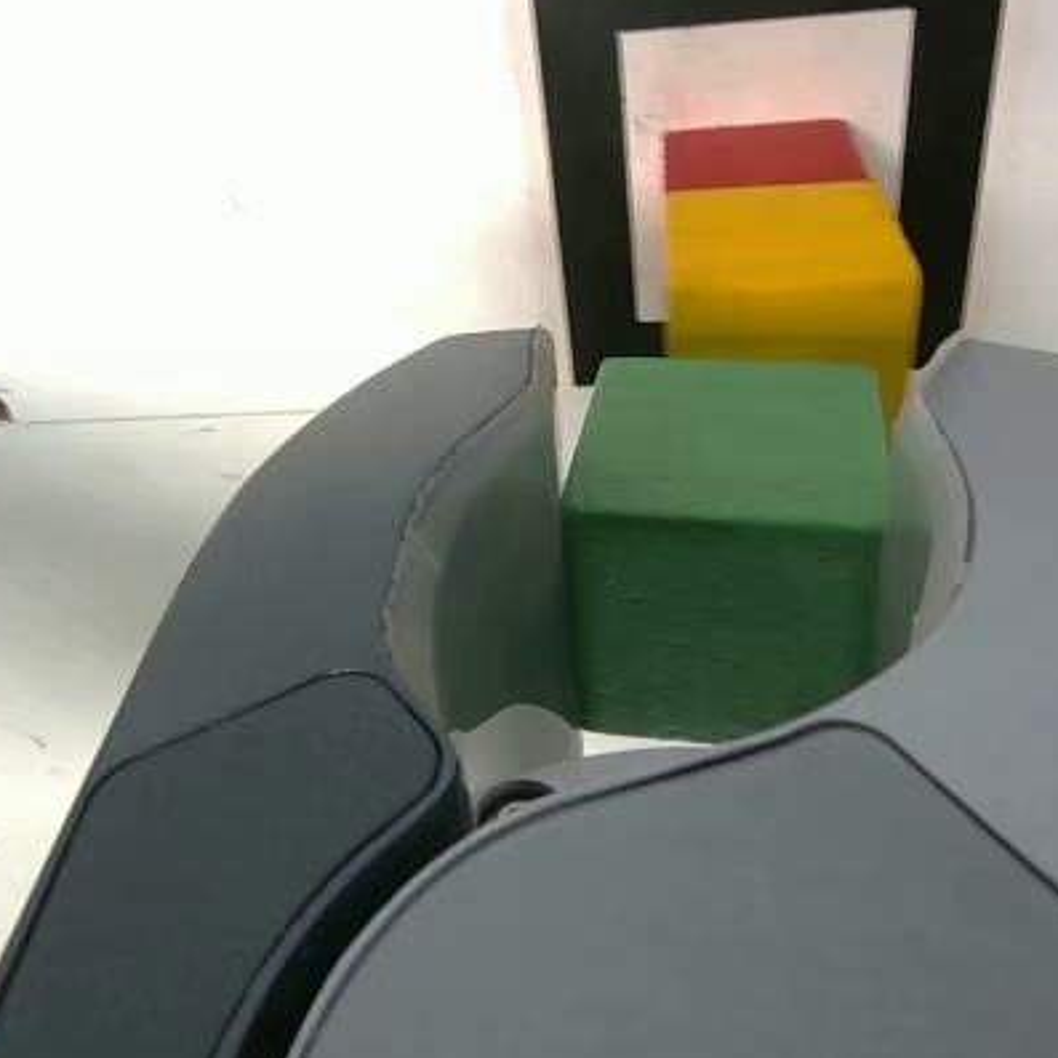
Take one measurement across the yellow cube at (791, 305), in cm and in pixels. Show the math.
Real size ≈ 4.0 cm
Opposite edges: (667, 305), (918, 305)
Size in pixels = 918 − 667 = 251 px
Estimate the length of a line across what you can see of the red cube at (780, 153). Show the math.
Real size ≈ 4.2 cm
Opposite edges: (663, 160), (863, 149)
Size in pixels = √((863 − 663)² + (160 − 149)²) = 200 px
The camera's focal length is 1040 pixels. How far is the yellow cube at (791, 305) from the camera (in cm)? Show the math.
Depth = focal length × real size / size in pixels = 1040 × 4.0 / 251 = 16.6 cm
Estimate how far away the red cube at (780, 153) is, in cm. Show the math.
Depth = focal length × real size / size in pixels = 1040 × 4.2 / 200 = 21.8 cm
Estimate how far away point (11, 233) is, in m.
0.259
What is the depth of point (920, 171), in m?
0.234
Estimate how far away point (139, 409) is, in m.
0.287
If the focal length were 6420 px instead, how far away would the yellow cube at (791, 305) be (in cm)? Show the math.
Depth = focal length × real size / size in pixels = 6420 × 4.0 / 251 = 102.3 cm
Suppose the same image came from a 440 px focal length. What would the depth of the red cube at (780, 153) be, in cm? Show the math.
Depth = focal length × real size / size in pixels = 440 × 4.2 / 200 = 9.2 cm
